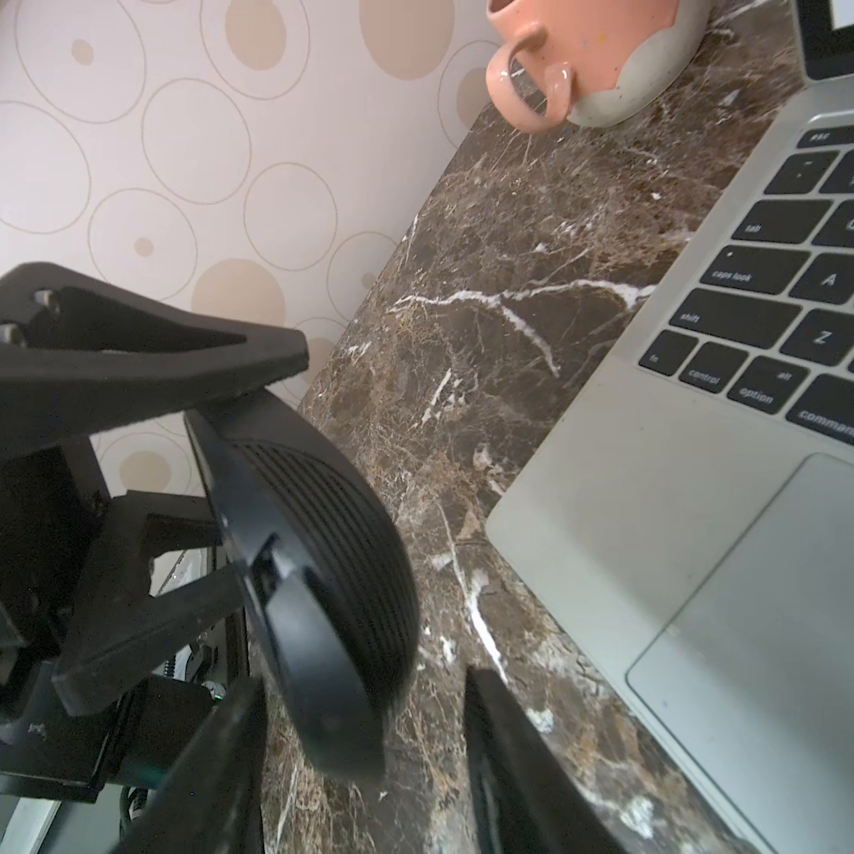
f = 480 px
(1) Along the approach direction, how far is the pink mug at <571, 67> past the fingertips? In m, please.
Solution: 0.250 m more.
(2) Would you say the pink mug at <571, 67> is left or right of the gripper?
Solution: Hmm, right.
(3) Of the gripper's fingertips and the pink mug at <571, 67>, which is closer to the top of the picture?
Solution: The pink mug at <571, 67> is nearer the top of the picture than the gripper's fingertips.
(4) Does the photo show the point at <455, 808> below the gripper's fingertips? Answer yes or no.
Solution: Yes.
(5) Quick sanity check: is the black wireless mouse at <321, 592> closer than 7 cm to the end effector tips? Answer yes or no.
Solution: yes
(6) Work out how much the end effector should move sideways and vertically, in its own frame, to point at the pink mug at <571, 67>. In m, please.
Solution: The gripper should go 0.109 m to the right and 0.134 m up.
